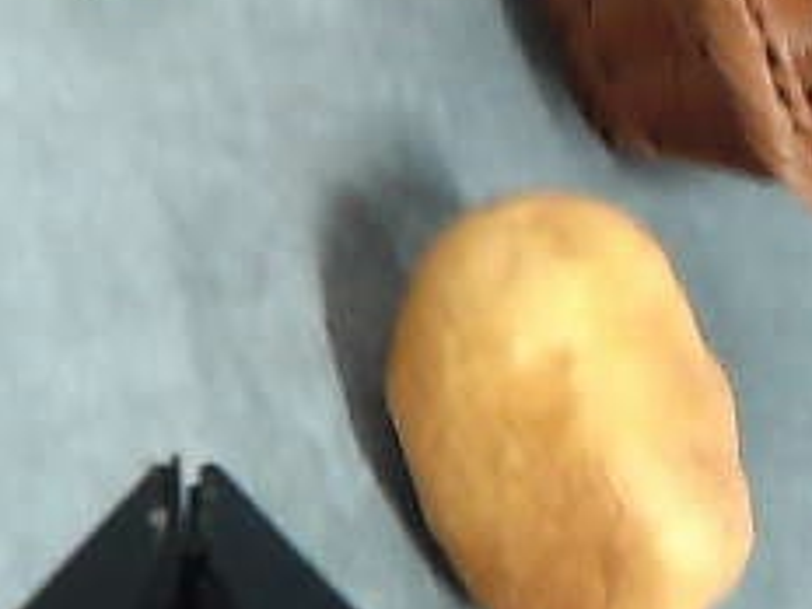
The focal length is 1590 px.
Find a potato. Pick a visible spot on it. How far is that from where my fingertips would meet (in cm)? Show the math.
Where the fingertips would meet: at (183, 519), depth ≈ 13.3 cm
Potato: at (568, 432), depth ≈ 27.7 cm
Forward = object depth − fingertip depth = 27.7 − 13.3 = 14.4 cm
Right of the fingertips ≈ 6.7 cm
Down from the fingertips ≈ 1.4 cm
Straight-line distance = √(forward² + right² + down²) = √(14.4² + 6.7² + 1.4²) = 15.9 cm
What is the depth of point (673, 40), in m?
0.350
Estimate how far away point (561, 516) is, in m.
0.281
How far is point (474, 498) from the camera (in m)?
0.288
